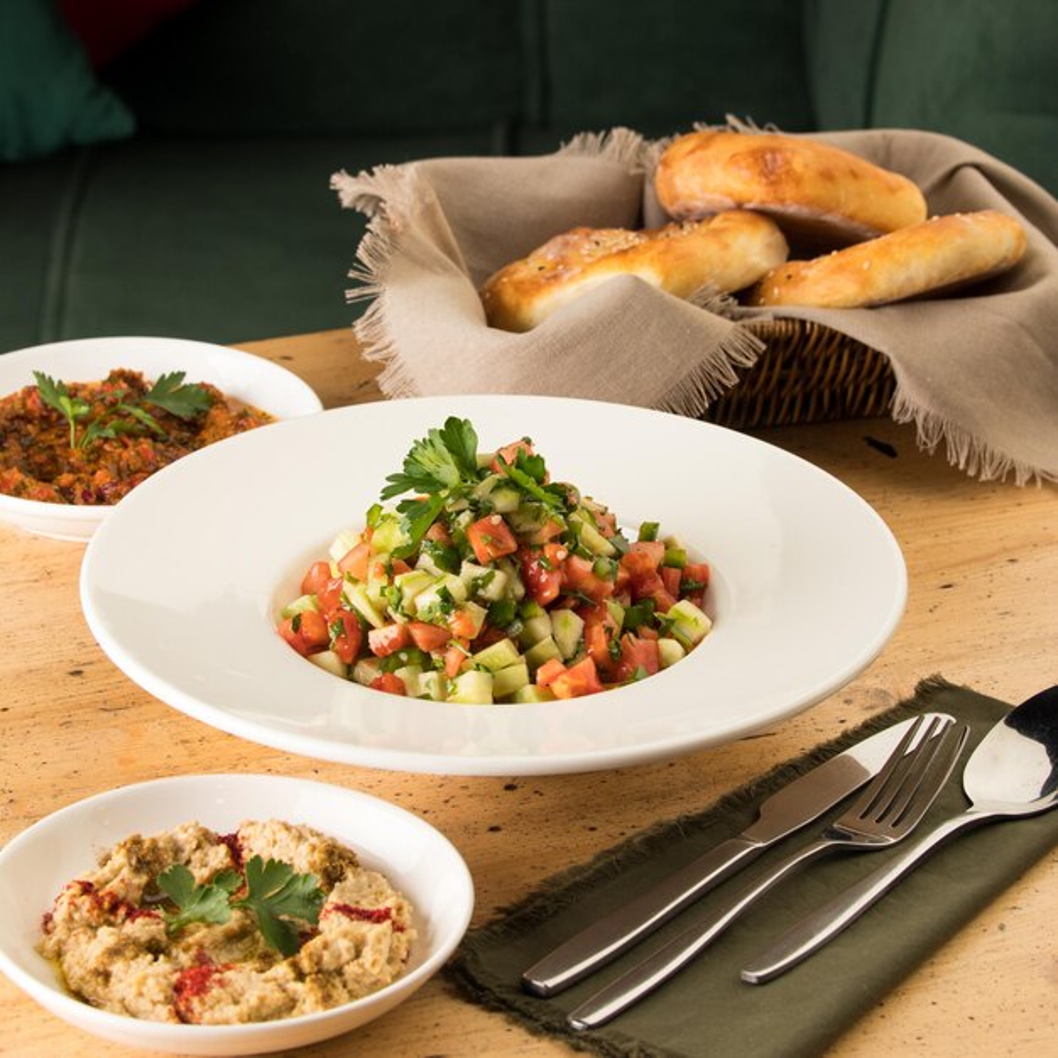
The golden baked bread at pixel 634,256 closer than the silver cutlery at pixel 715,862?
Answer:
no
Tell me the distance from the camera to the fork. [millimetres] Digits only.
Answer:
748
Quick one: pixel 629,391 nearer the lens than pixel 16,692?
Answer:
no
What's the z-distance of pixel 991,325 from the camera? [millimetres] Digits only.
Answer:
1022
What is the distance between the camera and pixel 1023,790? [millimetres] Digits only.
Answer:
776
